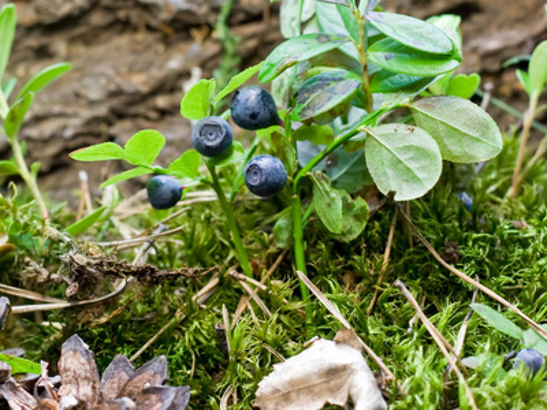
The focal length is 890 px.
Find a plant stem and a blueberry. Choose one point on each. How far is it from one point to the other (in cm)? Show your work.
Plant stem: pixel (231, 224), depth ≈ 14.0 cm
Blueberry: pixel (253, 108), depth ≈ 13.1 cm
Offset in the image plane ≈ 1.8 cm
Depth offset = 14.0 - 13.1 = 0.9 cm
Total distance = √(offset in the image plane² + depth offset²) = √(1.8² + 0.9²) = 2.0 cm
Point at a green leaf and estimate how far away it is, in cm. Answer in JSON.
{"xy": [458, 129], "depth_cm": 12.9}
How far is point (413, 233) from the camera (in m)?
0.143
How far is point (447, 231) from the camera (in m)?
0.145
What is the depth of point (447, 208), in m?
0.148
